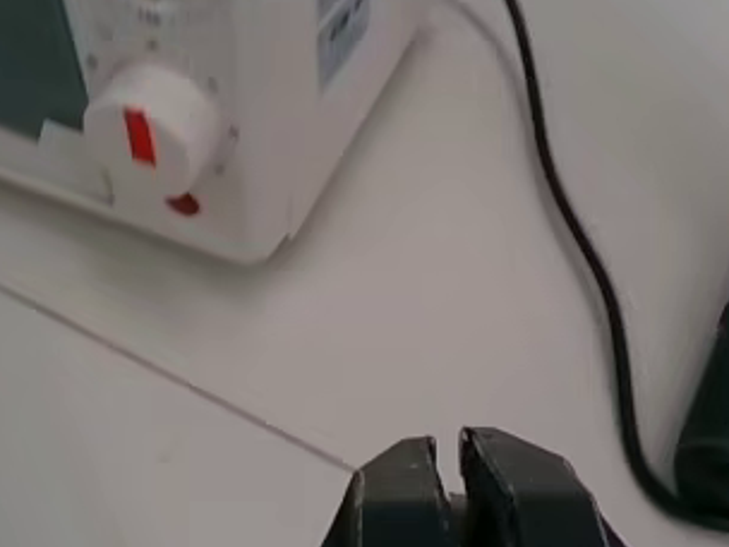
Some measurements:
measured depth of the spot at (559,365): 0.341 meters
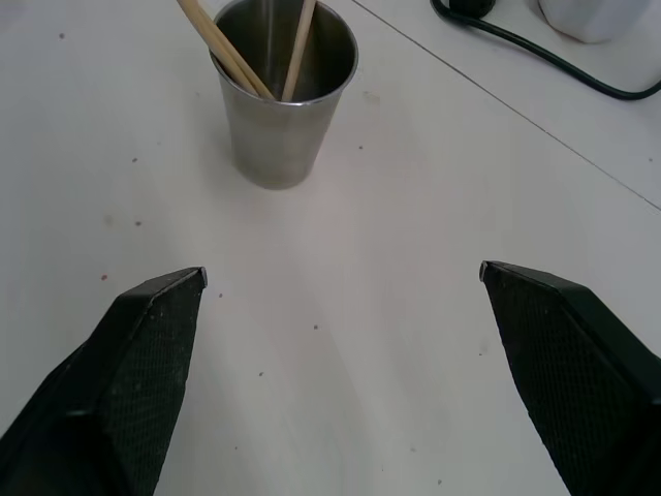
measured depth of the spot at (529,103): 0.308 meters
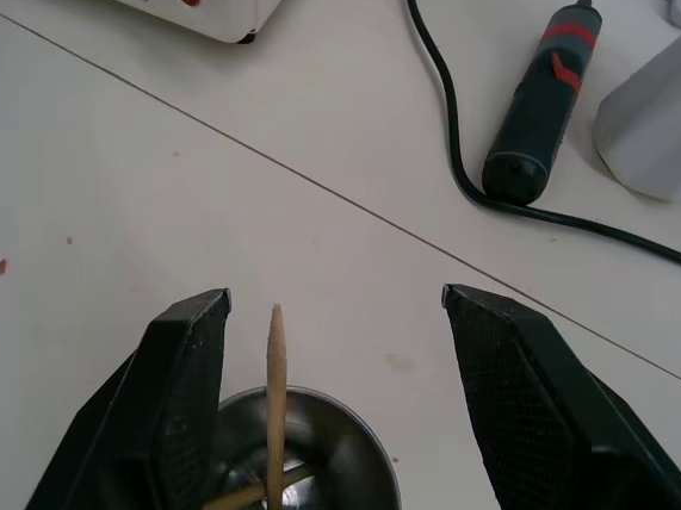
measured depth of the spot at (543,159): 0.251 meters
